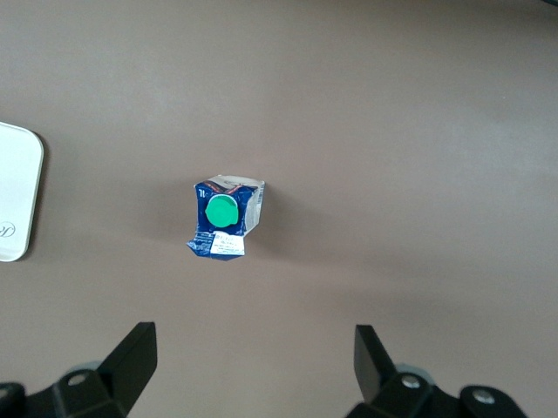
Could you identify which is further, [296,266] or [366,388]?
[296,266]

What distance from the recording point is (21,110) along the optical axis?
52.3 centimetres

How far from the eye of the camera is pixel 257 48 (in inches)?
20.09

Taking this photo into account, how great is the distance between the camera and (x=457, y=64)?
51.4 cm

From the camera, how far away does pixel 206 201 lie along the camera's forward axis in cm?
35.5

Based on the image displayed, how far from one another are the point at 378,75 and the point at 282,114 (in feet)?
0.53

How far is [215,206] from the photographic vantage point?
350mm

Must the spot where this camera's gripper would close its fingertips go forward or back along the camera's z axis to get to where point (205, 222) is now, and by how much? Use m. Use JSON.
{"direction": "forward", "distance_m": 0.194}

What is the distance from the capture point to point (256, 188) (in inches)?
16.81

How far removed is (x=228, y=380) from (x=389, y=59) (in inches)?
23.46

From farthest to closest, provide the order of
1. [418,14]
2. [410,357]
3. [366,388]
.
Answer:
[410,357]
[418,14]
[366,388]

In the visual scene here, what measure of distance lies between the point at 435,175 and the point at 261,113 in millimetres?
294

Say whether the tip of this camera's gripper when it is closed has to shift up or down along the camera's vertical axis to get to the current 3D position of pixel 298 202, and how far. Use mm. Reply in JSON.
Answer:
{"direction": "up", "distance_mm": 72}

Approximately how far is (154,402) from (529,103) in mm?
803

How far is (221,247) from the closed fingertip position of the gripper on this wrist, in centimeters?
19.9

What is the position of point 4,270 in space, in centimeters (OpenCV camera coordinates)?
(-46.4, 10.1, 56.0)

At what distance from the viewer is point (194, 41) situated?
509 mm

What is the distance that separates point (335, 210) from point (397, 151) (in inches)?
5.28

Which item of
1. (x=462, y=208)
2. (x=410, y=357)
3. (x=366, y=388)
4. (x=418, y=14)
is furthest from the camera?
(x=410, y=357)

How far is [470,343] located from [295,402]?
324 millimetres

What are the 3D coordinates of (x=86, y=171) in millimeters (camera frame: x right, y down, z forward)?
(-312, -62, 538)

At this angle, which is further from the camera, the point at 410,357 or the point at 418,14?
the point at 410,357

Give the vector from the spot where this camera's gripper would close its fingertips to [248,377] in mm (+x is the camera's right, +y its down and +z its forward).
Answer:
(-48, 234, 426)

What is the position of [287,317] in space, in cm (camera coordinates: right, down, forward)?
(1.0, 18.2, 57.3)

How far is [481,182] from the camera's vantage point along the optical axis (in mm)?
540

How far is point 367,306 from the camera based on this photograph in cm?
57.0

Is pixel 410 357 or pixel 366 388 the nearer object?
pixel 366 388
